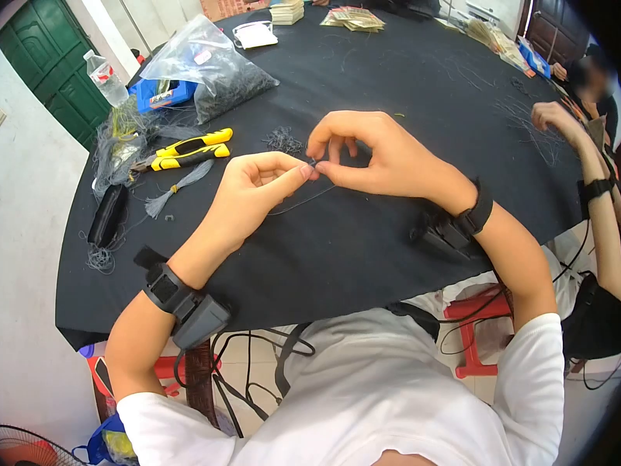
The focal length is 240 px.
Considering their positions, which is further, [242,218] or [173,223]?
[173,223]

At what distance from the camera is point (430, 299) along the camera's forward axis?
43.8 centimetres

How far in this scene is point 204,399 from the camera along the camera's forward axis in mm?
247

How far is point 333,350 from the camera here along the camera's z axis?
333 mm

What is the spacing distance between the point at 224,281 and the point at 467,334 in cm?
94.1

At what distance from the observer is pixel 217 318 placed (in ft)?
0.65

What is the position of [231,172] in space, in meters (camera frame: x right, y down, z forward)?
(-0.070, -0.055, 0.199)

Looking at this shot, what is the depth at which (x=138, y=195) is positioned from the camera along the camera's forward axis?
29.9 centimetres

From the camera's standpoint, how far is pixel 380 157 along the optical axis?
0.18 metres

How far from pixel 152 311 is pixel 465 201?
312 mm

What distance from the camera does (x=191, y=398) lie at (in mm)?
243

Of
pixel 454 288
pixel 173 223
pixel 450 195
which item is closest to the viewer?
pixel 450 195

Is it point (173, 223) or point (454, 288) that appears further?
point (454, 288)

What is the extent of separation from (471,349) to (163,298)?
3.340 feet

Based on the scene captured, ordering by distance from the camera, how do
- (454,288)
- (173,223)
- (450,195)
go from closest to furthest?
(450,195), (173,223), (454,288)

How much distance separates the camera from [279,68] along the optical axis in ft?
1.30

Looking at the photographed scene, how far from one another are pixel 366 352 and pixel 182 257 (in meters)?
0.28

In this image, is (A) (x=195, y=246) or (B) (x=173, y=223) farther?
(B) (x=173, y=223)

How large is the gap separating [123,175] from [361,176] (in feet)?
1.29

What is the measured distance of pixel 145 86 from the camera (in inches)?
13.38

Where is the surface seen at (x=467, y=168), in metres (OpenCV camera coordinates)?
(0.228, -0.091, 0.277)

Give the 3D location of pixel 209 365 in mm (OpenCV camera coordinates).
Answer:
(-143, 194, 284)

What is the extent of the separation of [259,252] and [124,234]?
0.734 ft
